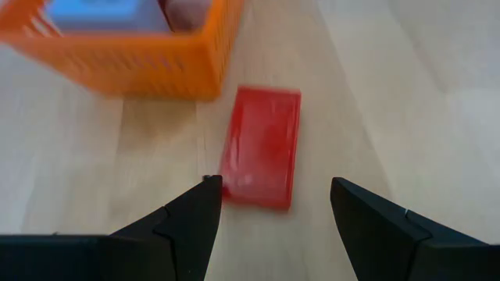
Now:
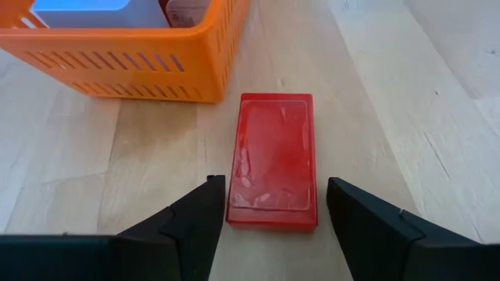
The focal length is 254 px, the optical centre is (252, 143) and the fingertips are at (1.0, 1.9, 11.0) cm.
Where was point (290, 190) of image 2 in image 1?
[271, 174]
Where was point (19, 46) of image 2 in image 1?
[33, 50]
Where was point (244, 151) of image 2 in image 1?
[235, 140]
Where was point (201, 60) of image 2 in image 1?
[200, 62]
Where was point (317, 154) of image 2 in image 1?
[301, 144]
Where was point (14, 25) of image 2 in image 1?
[28, 30]
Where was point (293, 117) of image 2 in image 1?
[281, 112]
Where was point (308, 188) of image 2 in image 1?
[286, 172]
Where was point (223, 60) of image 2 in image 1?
[220, 59]
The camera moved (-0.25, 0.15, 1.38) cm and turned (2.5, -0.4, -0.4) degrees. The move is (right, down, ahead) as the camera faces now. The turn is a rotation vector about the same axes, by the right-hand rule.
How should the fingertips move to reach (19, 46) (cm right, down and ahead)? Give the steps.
Match in image 1: (33, 50)
Lens distortion: small
Corrected for the turn = (33, 50) rotated by (-2.5, 0.4, 0.4) degrees = (40, 61)
Parallax in x = 40 - 19 = 21 px
Pixels from centre = 40 - 252 = -212 px
Depth = (focal length * move right - pixels from centre * move ahead) / parallax = (254 * (-0.25) - (-212) * 1.38) / 21 = (-63.5 - (-292.56)) / 21 = 229.06 / 21 = 10.9 cm
Right of the camera = (x - centre x) * depth / focal length = (19 - 252) * 10.9 / 254 = -10.0 cm
Down from the camera = (y - centre y) * depth / focal length = (46 - 143) * 10.9 / 254 = -4.2 cm
From the fingertips = (right, down, depth) - fingertips = (-10.0, -4.2, 10.9) - (1.0, 1.9, 11.0) = (-11.0, -6.1, -0.1) cm
If I closed now, would that point be between the fingertips? no
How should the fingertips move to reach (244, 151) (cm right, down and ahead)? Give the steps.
Match in image 1: (235, 140)
Lens distortion: small
Corrected for the turn = (235, 140) rotated by (-2.5, 0.4, 0.4) degrees = (237, 151)
Parallax in x = 237 - 244 = -7 px, too small to triangulate
Depth by eye ≈ 10.8 cm
Right of the camera = (x - centre x) * depth / focal length = (244 - 252) * 10.8 / 254 = -0.3 cm
Down from the camera = (y - centre y) * depth / focal length = (151 - 143) * 10.8 / 254 = 0.3 cm
From the fingertips = (right, down, depth) - fingertips = (-0.3, 0.3, 10.8) - (1.0, 1.9, 11.0) = (-1.3, -1.6, -0.2) cm
If I closed now, would that point be between the fingertips? maybe
